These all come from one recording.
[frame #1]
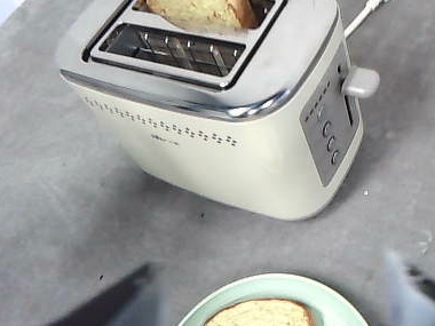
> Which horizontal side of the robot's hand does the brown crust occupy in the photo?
Right
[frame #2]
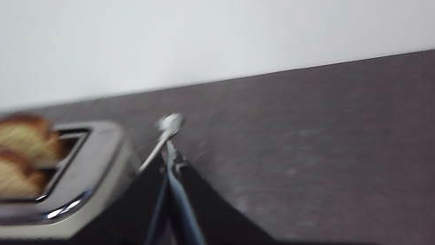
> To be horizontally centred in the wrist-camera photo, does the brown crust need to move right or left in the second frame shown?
Right
